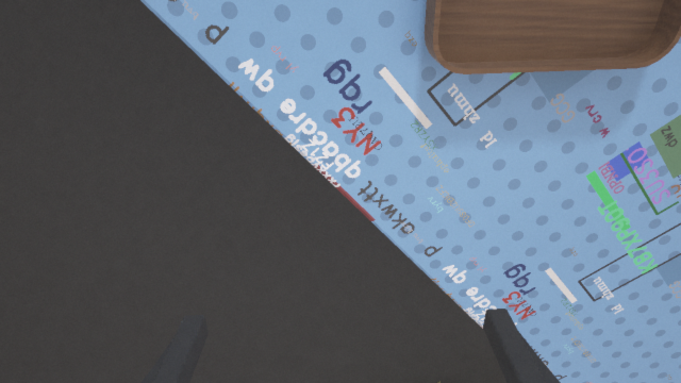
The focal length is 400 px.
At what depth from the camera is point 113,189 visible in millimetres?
1140

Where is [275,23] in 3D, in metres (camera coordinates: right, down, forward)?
(-0.027, -0.069, 0.164)

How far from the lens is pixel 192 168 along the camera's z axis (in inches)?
43.88

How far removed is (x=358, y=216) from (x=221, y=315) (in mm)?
617

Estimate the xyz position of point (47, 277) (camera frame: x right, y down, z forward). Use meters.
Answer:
(-0.948, 0.277, 1.287)

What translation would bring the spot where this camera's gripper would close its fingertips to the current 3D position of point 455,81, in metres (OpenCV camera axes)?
(0.050, -0.083, 0.072)

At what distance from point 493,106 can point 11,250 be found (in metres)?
1.528

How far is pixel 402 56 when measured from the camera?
172 mm

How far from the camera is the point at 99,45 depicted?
0.950 metres

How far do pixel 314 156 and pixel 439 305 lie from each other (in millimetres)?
1329

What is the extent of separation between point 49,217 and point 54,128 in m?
0.298

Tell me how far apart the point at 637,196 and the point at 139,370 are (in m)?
1.743

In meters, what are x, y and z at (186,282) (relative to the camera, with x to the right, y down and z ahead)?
(-0.508, 0.301, 1.315)

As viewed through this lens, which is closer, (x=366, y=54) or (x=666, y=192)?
(x=366, y=54)

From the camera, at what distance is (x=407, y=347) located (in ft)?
4.924

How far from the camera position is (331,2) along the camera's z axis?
16.1 cm

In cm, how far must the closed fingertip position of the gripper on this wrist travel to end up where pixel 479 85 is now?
12.6

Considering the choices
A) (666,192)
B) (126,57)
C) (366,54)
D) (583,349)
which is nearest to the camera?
(366,54)

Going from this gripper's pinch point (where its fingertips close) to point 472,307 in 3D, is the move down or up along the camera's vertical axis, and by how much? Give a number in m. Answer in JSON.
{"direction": "down", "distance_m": 0.038}

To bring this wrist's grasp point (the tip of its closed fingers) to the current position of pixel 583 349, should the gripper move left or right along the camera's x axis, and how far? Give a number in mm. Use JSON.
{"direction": "right", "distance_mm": 163}

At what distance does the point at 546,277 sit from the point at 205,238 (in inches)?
44.75

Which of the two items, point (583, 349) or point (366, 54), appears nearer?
point (366, 54)

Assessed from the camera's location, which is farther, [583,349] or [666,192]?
[583,349]

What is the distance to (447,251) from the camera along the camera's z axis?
0.224 metres

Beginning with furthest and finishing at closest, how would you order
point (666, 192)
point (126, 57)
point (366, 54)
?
point (126, 57), point (666, 192), point (366, 54)

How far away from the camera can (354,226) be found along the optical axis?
1.225 metres

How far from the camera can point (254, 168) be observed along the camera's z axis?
112.0cm
